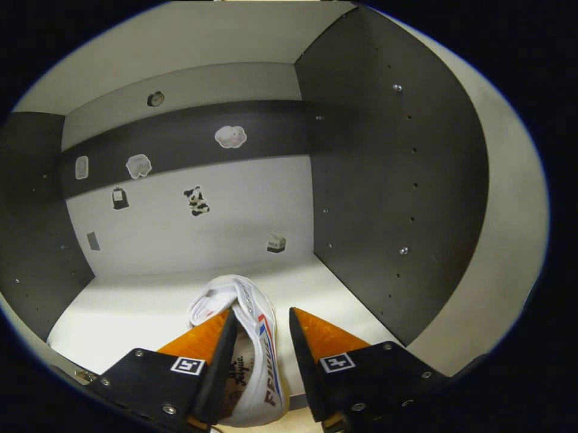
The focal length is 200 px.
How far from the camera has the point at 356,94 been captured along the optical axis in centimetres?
16.0

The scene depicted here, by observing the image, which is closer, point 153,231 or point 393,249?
point 393,249

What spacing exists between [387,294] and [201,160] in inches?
13.07

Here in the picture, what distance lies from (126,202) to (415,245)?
0.405 metres

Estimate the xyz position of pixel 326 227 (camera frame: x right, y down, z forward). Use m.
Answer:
(0.063, 0.020, 0.320)

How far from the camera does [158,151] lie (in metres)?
0.240

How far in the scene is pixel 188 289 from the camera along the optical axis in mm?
268

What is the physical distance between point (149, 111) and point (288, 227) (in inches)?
13.74

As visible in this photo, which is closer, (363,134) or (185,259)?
(363,134)

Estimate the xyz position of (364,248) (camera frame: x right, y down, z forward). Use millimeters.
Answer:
(94, 43, 222)

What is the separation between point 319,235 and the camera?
1.144 feet

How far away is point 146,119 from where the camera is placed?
21.4cm

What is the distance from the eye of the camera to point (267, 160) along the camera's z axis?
305 mm

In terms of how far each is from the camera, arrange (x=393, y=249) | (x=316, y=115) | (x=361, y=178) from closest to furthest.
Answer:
(x=393, y=249), (x=361, y=178), (x=316, y=115)

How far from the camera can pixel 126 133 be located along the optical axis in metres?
0.205

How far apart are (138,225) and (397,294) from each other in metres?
0.397

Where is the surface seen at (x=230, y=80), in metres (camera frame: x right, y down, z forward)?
(-0.086, -0.269, 0.241)

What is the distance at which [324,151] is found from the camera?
0.895 feet

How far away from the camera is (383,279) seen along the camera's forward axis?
188 millimetres

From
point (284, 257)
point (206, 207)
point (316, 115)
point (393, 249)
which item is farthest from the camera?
point (284, 257)

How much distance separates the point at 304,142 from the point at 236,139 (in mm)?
116

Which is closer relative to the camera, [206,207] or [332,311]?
[332,311]

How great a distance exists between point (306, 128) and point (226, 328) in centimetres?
33.6
